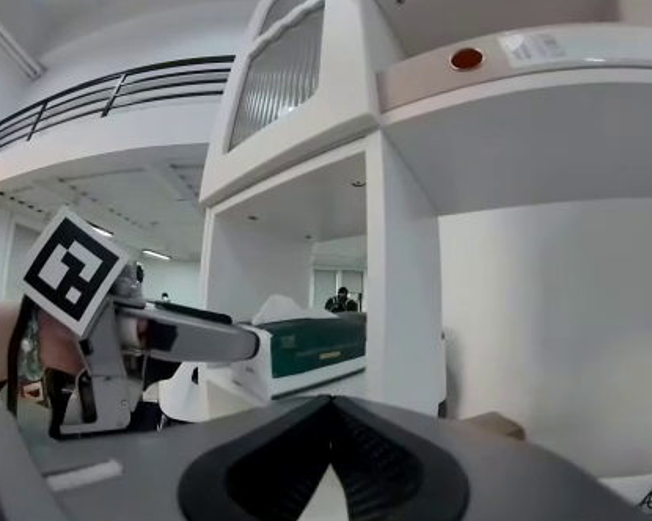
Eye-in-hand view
Query: I want to know how far the point at (434, 350) is from the point at (446, 195). (Unit: cm)
Result: ~20.6 cm
Query: Determine whether the point at (391, 143) or the point at (434, 350) is closer to the camera.
Result: The point at (391, 143) sits closer.
Query: I need to know which of the point at (299, 330) and the point at (446, 195) is farther from the camera.
Result: the point at (446, 195)
Query: In this picture, how far from the camera is the point at (538, 201) in cm?
Result: It's about 27.2 cm away.
Query: Distance from the point at (299, 330) to the point at (538, 201) in cm?
Result: It comes to 37.6 cm.
